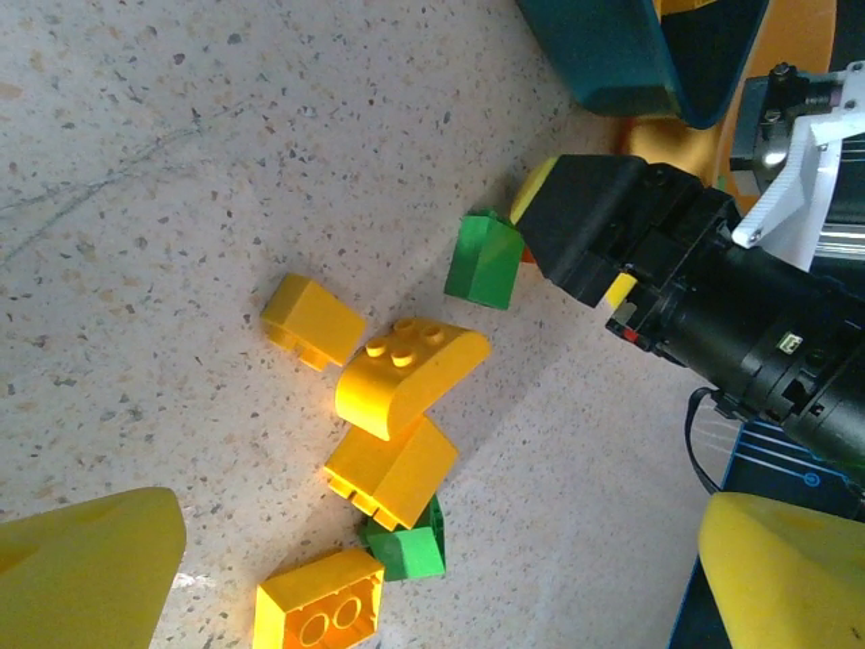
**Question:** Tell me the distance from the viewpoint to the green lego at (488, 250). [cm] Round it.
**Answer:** 24

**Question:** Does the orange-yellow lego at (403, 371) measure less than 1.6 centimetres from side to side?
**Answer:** No.

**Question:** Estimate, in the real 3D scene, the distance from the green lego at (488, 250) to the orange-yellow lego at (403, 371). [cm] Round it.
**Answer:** 7

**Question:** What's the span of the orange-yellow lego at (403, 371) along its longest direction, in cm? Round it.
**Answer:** 6

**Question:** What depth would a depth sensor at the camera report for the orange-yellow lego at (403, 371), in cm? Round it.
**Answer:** 20

